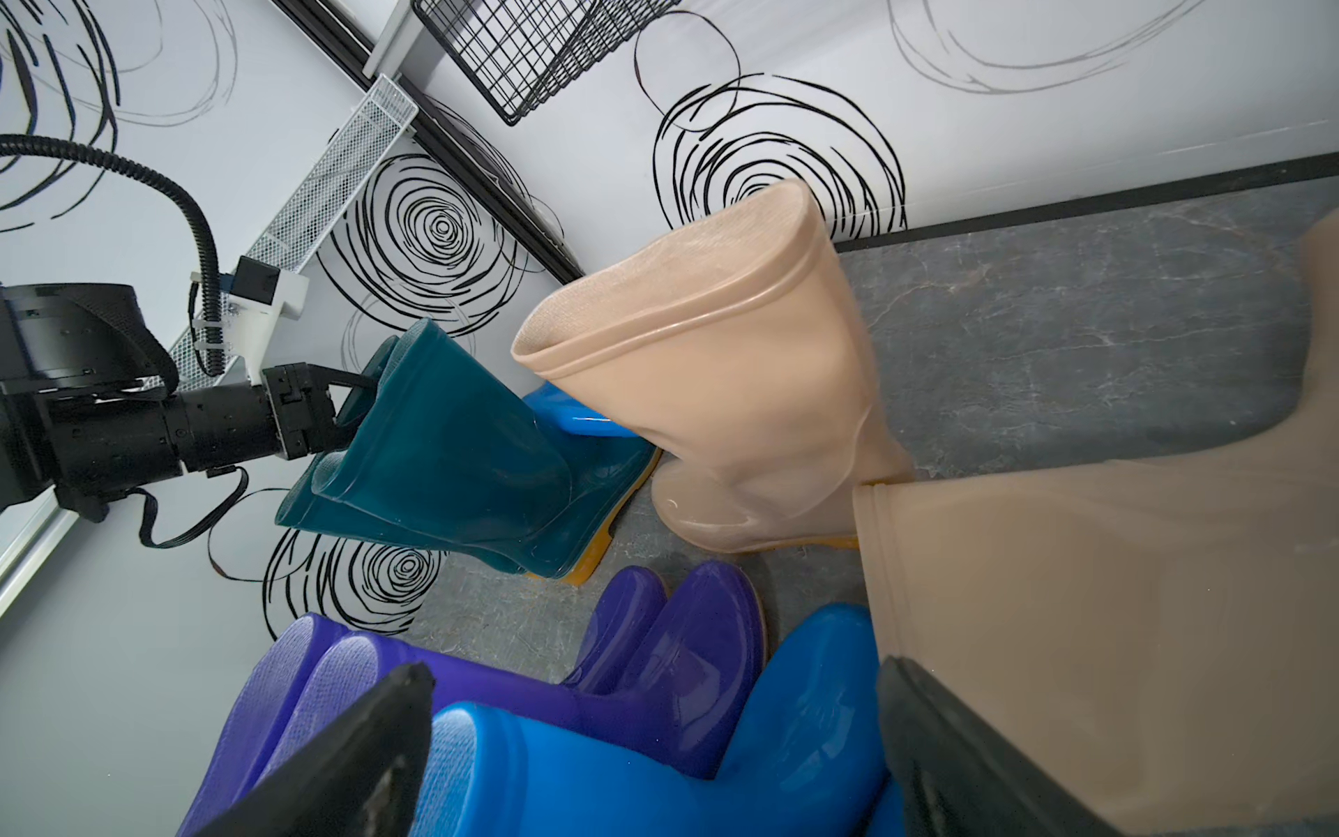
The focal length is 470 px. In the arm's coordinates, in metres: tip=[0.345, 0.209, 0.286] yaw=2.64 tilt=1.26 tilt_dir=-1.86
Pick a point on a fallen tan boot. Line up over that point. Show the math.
Fallen tan boot: pixel (1088, 616)
Going straight down, the gripper lands at: (933, 803)
Offset right in the picture ≈ 0.098 m
Offset up in the picture ≈ 0.052 m
Picture right, in the arm's axes = (cos(yaw), sin(yaw)) = (cos(2.64), sin(2.64)) = (-0.877, 0.481)
Picture up, in the arm's axes = (-sin(yaw), cos(yaw)) = (-0.481, -0.877)
Move = offset right × picture right + offset up × picture up = 0.098 × (-0.877, 0.481) + 0.052 × (-0.481, -0.877) = (-0.111, 0.002) m
New position = tip + move = (0.345, 0.209) + (-0.111, 0.002) = (0.234, 0.211) m
Distance to move = √((-0.111)² + 0.002²) = 0.111 m
Lined up before the move (within 0.02 m)? 0.111 ≥ 0.02, so no
